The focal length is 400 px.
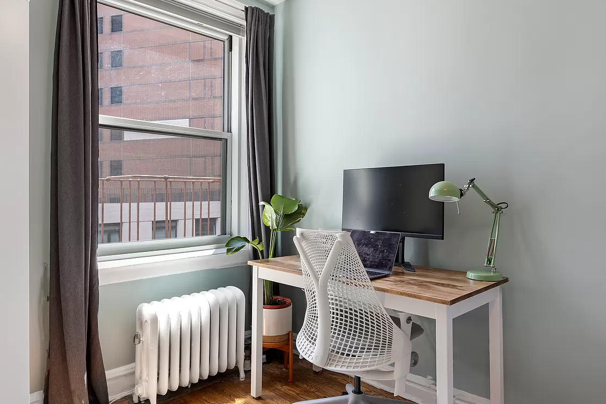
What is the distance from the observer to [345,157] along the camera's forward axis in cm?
259

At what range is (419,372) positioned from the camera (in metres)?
2.20

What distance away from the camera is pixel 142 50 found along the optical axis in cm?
249

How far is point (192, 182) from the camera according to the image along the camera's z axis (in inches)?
108

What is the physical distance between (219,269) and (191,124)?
1025 mm

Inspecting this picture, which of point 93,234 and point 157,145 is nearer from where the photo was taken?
point 93,234

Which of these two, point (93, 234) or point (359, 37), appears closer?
point (93, 234)

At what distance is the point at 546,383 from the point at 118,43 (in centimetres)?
290

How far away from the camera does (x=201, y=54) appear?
2806 mm

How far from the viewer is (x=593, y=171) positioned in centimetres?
164

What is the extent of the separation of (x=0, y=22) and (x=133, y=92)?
123cm

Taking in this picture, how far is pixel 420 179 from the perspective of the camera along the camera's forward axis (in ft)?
6.66

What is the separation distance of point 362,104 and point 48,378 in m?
2.26

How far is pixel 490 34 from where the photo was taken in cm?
193

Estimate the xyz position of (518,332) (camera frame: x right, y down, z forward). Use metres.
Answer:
(1.01, 0.61, 1.86)

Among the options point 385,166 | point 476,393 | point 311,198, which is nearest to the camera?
point 476,393

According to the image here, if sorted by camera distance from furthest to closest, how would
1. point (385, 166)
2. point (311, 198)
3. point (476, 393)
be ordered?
point (311, 198) > point (385, 166) > point (476, 393)

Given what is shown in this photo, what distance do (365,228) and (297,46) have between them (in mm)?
1502

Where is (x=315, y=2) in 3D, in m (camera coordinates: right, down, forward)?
(0.09, -1.39, 2.77)

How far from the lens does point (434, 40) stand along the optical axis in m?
2.13

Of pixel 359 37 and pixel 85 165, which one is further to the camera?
pixel 359 37

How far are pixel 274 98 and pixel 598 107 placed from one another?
6.80 ft

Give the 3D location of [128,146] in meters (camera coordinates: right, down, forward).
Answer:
(-1.08, -0.34, 2.43)
